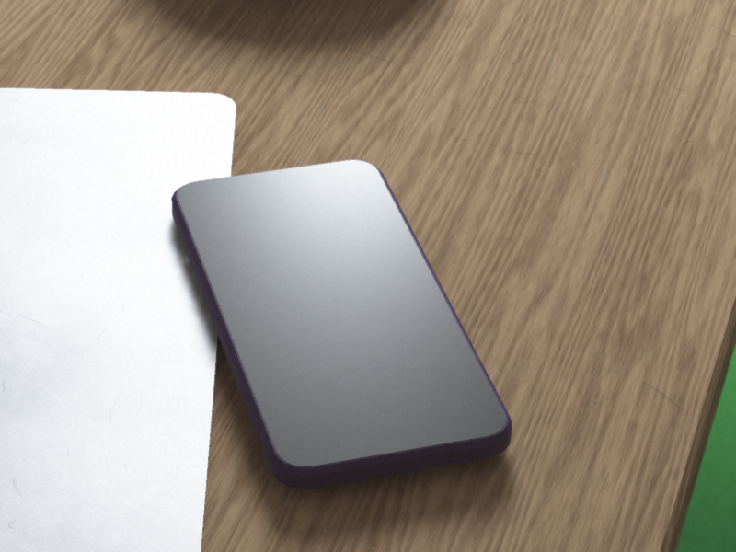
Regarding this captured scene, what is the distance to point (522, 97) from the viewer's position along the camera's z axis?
823mm

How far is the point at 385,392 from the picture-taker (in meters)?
0.669

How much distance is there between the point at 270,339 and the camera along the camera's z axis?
0.687 meters

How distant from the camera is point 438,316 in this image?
0.699m

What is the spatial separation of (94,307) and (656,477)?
184 millimetres

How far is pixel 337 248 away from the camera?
72.6cm

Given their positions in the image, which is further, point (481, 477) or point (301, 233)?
point (301, 233)

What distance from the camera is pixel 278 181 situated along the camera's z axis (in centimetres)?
75.5

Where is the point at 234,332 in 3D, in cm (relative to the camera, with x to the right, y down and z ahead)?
(-4.1, 1.7, 68.9)

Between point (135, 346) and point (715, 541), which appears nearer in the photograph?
point (135, 346)

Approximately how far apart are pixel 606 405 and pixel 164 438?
13.4cm

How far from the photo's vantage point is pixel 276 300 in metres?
0.703

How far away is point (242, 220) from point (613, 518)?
0.168 meters

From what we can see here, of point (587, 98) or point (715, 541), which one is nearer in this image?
point (587, 98)

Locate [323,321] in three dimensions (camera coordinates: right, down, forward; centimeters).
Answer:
(-1.4, 1.4, 69.5)

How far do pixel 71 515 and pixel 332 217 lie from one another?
0.154m

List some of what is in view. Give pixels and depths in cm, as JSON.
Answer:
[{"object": "phone", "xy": [336, 326], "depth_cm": 69.3}]

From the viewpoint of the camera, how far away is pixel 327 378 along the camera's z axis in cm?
67.3
